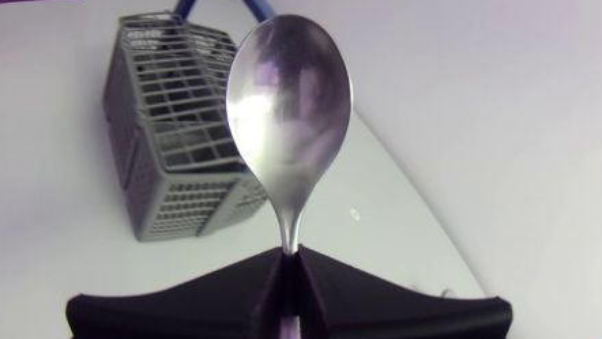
(1) What's the distance to the basket at (177,120) from the camera position (mm)? Return JSON.
Solution: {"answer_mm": 225}
(2) What's the distance to the spoon at (289,93) from the camera position (mm)? Return JSON.
Solution: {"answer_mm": 97}
(3) What's the distance to the surface at (128,33) from the camera position (mm)? Return JSON.
Solution: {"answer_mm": 267}
(4) What's the distance to the surface at (508,195) from the camera position (mm)? Return JSON.
Solution: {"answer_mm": 564}
(5) What's the distance to the surface at (437,78) from the camera position (mm)? Return JSON.
Solution: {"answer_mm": 621}
(6) What's the distance to the surface at (375,200) from the camera position (mm)? Return JSON.
Solution: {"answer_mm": 554}
(7) If you stretched a string from the basket at (177,120) straight to the spoon at (289,93), how long would it be (mm)? Return JSON.
Solution: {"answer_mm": 158}
(8) How much is the distance from the surface at (375,200) to the surface at (418,168) (mm)? Return JSON.
Solution: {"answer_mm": 204}
